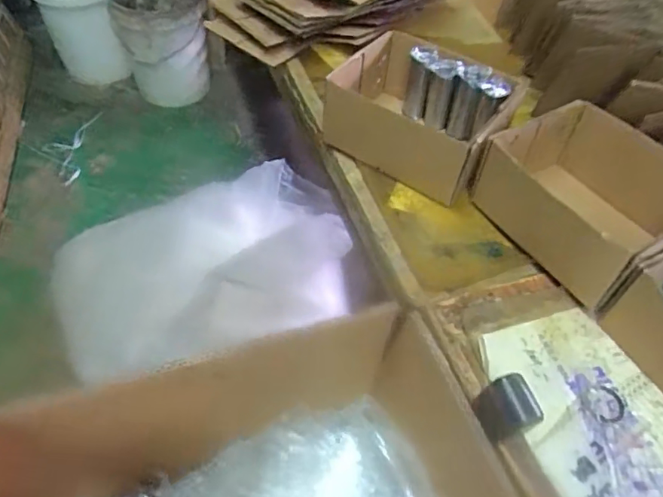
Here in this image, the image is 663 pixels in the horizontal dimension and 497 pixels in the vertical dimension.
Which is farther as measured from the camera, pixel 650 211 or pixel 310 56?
pixel 310 56

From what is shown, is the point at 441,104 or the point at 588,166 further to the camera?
the point at 441,104

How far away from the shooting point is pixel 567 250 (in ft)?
1.72

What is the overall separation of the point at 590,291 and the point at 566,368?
8.0 cm

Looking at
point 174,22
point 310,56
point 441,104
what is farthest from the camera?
point 174,22

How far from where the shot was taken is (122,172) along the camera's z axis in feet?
6.00

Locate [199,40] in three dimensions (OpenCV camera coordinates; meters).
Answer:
(-0.460, -0.725, 1.825)

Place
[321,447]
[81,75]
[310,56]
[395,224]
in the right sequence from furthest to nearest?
1. [81,75]
2. [310,56]
3. [395,224]
4. [321,447]

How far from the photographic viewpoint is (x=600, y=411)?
47.4 cm

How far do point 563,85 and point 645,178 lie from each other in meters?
0.17

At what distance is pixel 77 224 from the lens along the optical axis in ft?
6.00

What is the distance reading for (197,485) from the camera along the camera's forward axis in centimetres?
44.6

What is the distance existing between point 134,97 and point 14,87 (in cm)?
42.9

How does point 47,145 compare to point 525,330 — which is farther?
point 47,145

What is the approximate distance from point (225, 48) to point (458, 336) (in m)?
2.05

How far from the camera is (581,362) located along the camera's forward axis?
0.51 meters

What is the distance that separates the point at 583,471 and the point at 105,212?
1.70 m

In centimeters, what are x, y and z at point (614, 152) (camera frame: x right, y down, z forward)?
(33.2, -11.3, 61.5)

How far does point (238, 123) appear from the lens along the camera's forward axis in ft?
6.69

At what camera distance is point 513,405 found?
344 millimetres

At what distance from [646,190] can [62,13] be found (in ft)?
6.82

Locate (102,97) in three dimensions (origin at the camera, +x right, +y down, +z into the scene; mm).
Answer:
(-926, -610, 2118)

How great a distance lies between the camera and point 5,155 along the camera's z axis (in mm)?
1770
